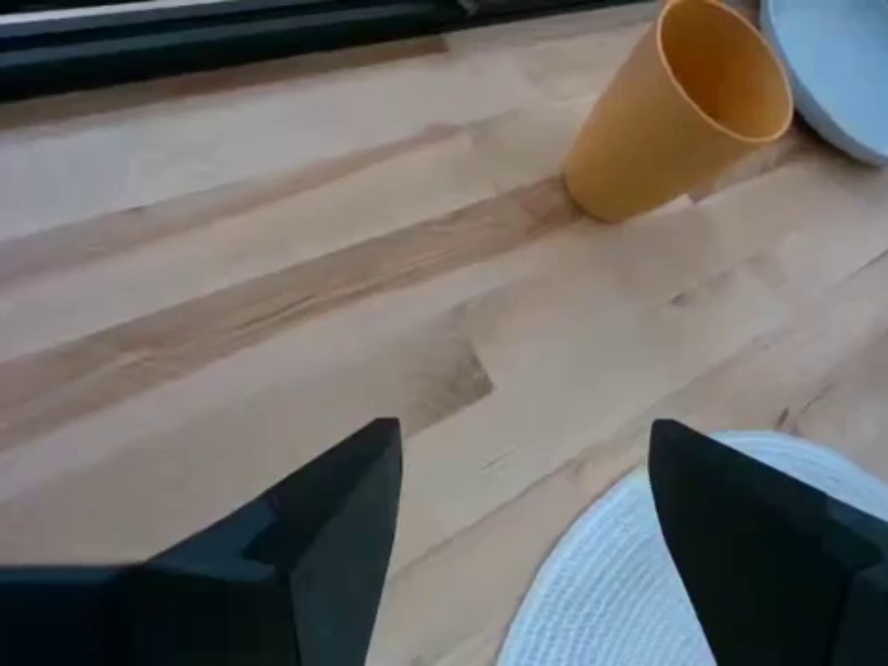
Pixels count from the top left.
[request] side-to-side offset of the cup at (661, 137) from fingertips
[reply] right by 7.6 centimetres
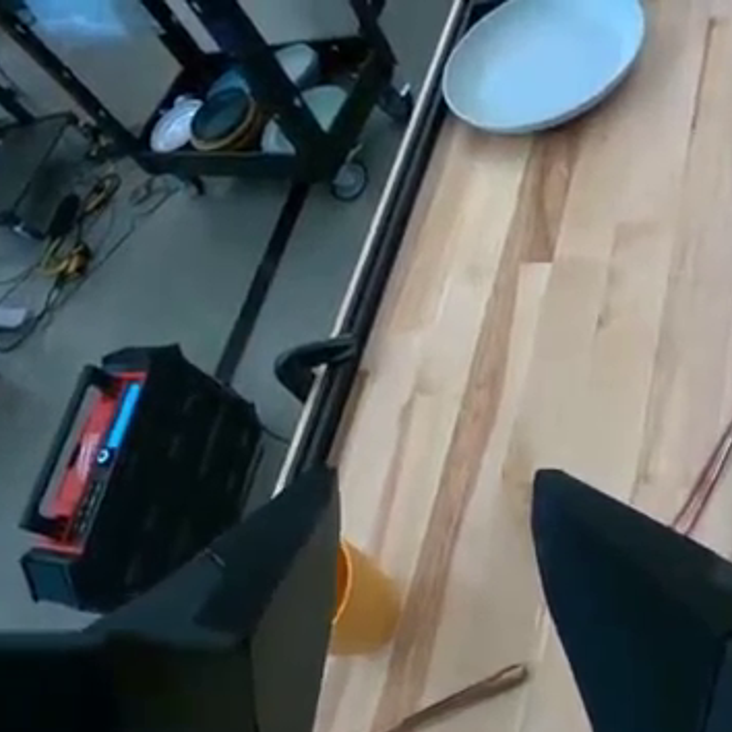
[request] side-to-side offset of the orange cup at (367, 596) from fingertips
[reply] left by 1.7 centimetres
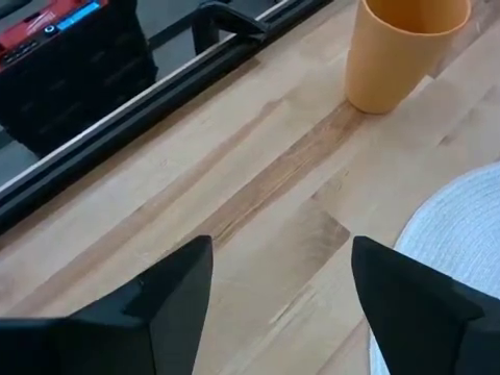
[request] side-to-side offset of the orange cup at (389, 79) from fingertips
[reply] right by 10.7 centimetres
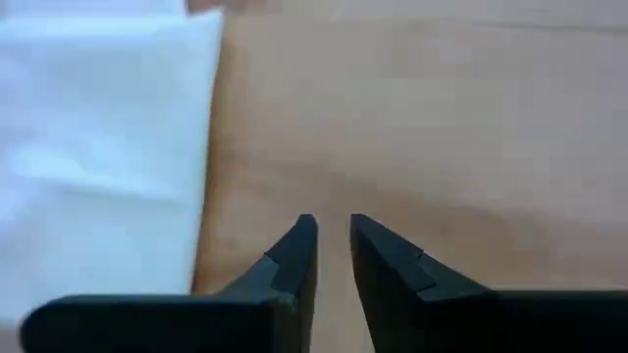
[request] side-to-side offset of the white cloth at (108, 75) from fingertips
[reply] left by 15.9 centimetres
